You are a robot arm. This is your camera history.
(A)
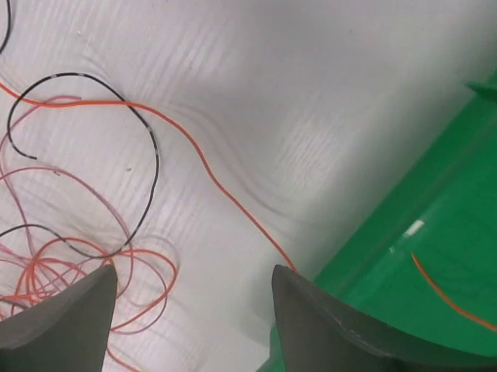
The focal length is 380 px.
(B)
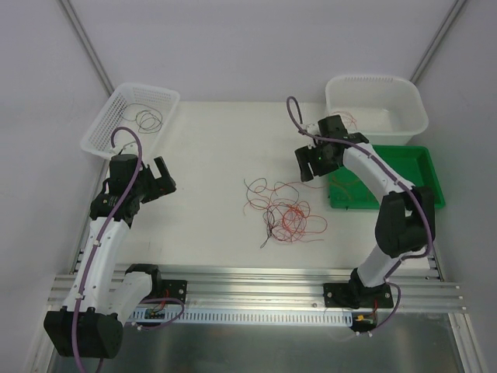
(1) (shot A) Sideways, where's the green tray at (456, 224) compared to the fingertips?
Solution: Roughly 16.6 centimetres right for the green tray at (456, 224).
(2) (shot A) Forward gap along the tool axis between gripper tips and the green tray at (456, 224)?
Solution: About 7.8 centimetres, forward only.
